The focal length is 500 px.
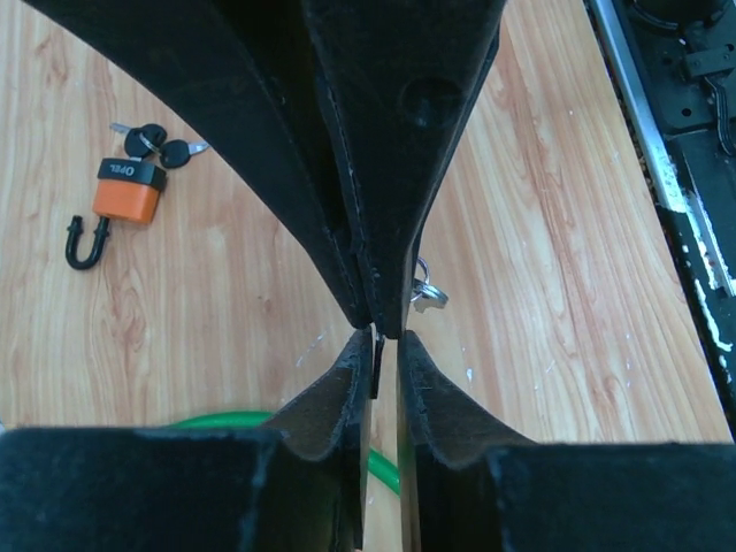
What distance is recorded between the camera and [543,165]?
0.330 metres

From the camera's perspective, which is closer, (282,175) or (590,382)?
(282,175)

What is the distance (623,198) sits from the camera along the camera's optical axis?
314mm

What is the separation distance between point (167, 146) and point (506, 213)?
0.257 meters

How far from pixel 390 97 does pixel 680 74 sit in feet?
1.151

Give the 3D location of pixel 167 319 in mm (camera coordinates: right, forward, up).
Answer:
(-139, 352, -30)

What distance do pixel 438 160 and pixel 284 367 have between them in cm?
27.4

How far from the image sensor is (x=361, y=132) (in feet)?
0.226

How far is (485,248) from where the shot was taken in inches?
12.70

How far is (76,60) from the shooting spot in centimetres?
43.2

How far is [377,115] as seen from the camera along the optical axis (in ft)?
0.215

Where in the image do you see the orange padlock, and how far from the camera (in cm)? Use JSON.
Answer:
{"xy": [129, 199], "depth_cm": 36.1}

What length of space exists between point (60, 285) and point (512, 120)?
35.0 cm

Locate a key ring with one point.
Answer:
(427, 291)

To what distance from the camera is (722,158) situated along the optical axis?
1.011ft

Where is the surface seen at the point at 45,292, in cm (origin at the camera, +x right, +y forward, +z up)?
(-23.9, 37.7, -1.2)

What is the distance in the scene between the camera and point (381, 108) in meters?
0.064

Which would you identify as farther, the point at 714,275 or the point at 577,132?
the point at 577,132

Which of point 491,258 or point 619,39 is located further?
point 619,39
